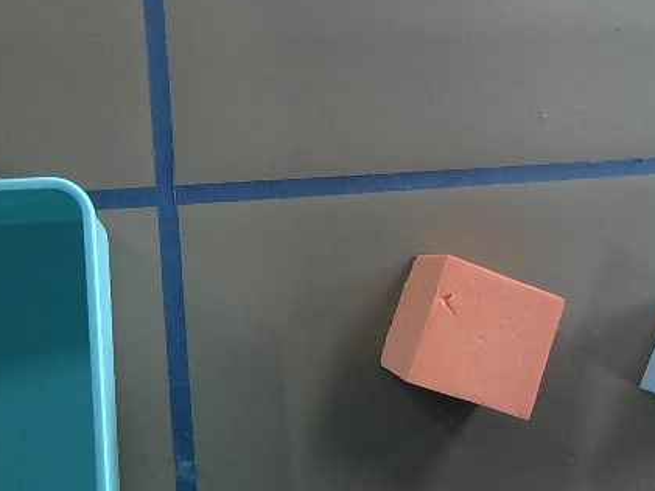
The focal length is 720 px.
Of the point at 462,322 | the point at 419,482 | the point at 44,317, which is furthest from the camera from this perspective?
the point at 419,482

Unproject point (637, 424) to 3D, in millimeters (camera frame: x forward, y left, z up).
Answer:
(410, -177, -103)

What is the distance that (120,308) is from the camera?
36.4 centimetres

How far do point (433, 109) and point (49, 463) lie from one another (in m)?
0.261

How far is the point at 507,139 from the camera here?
1.304 ft

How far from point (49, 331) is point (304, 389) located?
4.99 inches

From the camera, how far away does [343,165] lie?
382mm

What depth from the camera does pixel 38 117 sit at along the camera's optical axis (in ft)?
1.173

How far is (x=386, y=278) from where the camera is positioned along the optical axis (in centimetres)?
38.6

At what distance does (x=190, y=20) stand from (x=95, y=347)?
0.183m

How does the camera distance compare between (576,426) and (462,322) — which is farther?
(576,426)

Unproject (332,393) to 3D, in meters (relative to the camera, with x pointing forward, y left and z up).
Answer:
(0.381, -0.003, -0.077)

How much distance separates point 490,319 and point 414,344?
3.7 centimetres

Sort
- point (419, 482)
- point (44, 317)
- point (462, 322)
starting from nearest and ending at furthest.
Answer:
point (462, 322)
point (44, 317)
point (419, 482)

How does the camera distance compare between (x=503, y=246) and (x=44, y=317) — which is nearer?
(x=44, y=317)

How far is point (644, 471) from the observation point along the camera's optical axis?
0.410 meters

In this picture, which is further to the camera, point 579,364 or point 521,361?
point 579,364

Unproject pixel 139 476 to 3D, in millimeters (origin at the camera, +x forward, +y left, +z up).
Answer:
(365, 91, -112)

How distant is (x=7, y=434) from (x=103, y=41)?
0.194 m

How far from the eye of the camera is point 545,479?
1.312ft

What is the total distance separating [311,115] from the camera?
14.93 inches

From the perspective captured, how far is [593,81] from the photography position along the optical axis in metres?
0.406

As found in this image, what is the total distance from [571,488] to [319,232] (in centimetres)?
20.1
